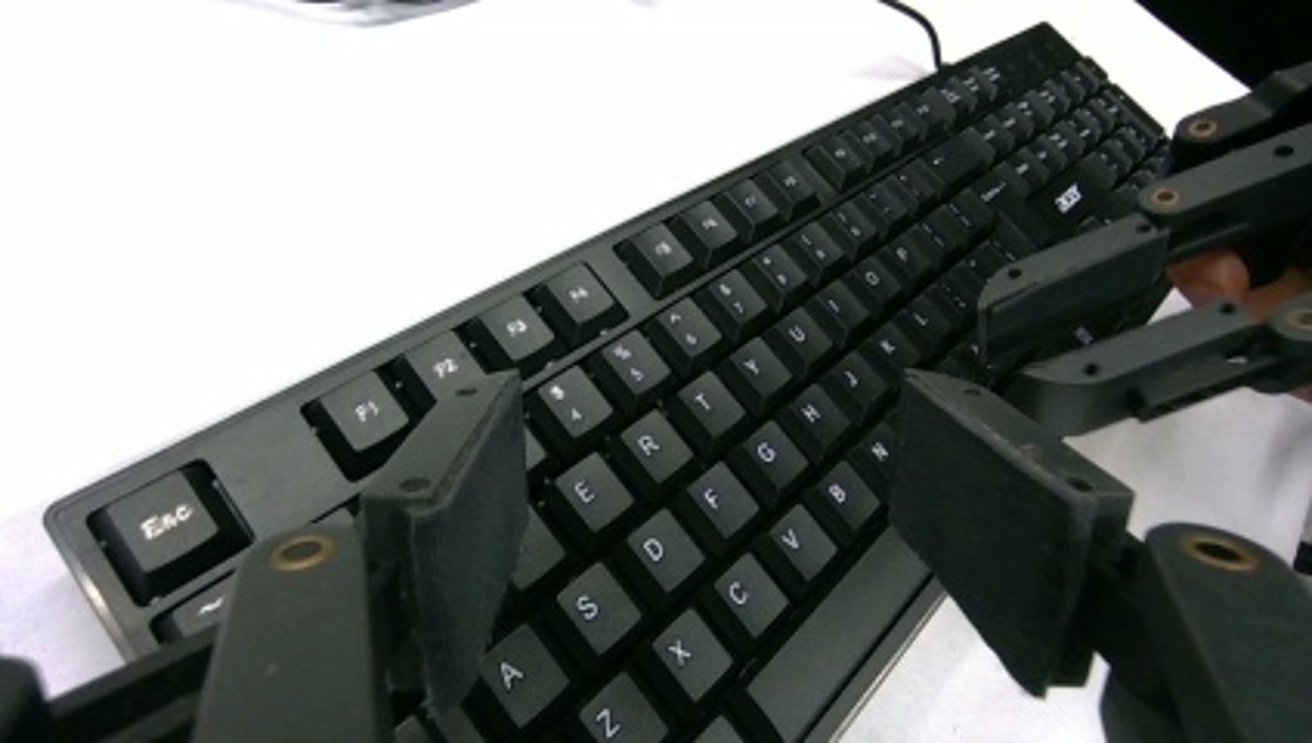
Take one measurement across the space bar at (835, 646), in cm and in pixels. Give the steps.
Physical size ≈ 1.5 cm
Opposite edges: (805, 620), (857, 664)
Apparent size = sqrt((857 - 805)^2 + (664 - 620)^2) = 68 px
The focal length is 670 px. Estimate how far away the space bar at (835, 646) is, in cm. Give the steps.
Depth = focal length * physical size / apparent size = 670 * 1.5 / 68 = 14.8 cm
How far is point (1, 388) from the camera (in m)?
0.136
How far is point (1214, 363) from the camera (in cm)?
13.6
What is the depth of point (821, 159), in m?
0.223
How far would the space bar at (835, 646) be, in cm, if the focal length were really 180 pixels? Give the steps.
Depth = focal length * physical size / apparent size = 180 * 1.5 / 68 = 4.0 cm
